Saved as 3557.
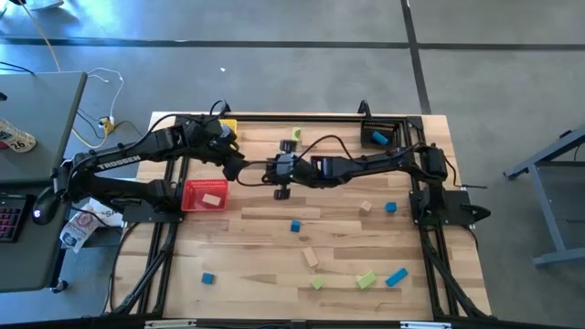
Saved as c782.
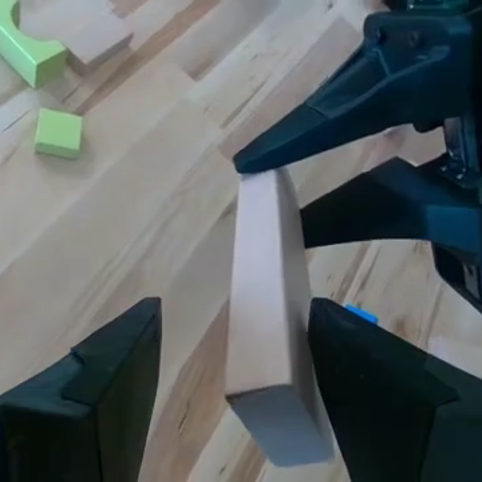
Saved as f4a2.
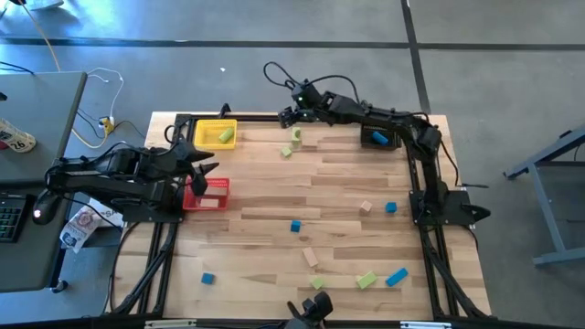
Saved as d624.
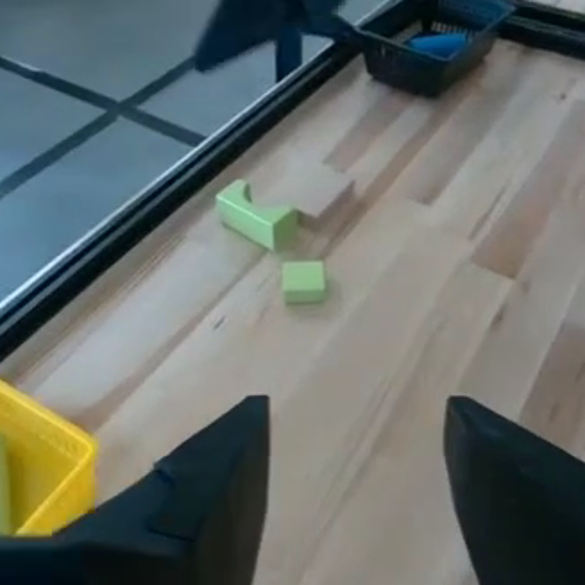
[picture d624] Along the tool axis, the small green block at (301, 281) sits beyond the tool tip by 32 centimeters.
